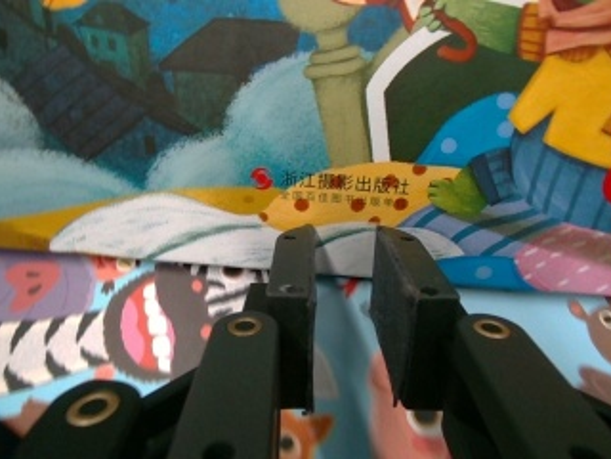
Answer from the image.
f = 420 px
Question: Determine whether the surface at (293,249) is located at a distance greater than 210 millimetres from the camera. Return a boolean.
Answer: false

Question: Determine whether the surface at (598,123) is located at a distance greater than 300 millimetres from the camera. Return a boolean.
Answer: false

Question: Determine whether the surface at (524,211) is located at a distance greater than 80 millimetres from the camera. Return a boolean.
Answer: true

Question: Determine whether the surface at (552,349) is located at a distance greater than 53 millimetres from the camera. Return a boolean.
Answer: true

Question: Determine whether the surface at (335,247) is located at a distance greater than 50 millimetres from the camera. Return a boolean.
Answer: true

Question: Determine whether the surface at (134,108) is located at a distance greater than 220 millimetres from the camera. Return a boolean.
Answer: false

